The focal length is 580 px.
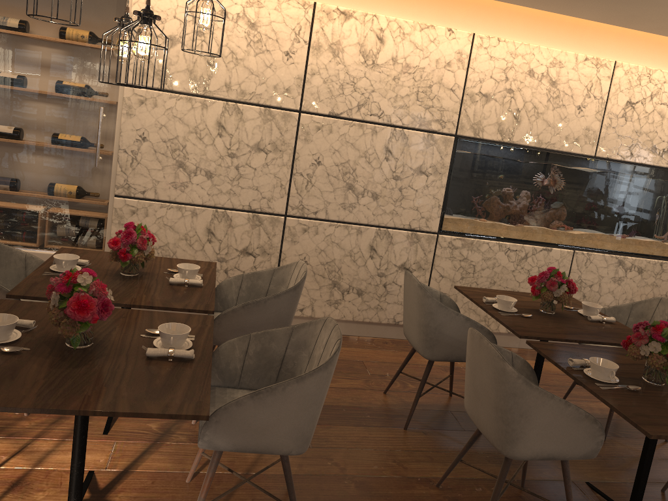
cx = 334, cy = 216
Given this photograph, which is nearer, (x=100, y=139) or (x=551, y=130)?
(x=100, y=139)

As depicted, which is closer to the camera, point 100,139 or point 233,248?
point 100,139

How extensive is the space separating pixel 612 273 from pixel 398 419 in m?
2.68

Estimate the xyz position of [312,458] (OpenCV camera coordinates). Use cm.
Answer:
(-11, 121, 289)

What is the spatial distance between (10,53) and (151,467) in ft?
9.55

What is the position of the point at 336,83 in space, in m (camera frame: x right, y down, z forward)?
(0.02, -0.99, 4.29)

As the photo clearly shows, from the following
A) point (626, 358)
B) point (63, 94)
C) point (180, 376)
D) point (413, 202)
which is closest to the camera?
point (180, 376)

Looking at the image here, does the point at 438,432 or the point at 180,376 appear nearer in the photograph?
the point at 180,376

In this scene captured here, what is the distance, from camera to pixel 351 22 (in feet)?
13.9

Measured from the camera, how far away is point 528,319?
3.34 meters

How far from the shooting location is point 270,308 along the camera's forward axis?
9.83 feet

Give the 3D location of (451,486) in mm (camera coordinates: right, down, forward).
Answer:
(574, 1325, 2833)

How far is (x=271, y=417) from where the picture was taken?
207 cm

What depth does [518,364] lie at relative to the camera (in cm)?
281

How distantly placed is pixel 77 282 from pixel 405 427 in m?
2.06

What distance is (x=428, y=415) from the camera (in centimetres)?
353

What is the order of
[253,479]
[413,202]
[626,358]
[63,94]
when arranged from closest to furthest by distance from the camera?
[253,479] → [626,358] → [63,94] → [413,202]

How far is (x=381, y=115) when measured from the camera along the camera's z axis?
173 inches

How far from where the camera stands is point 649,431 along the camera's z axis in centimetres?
213

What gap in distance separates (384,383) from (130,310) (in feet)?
6.42

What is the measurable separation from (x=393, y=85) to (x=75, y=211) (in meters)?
2.52

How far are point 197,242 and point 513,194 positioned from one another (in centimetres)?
255

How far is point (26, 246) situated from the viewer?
163 inches
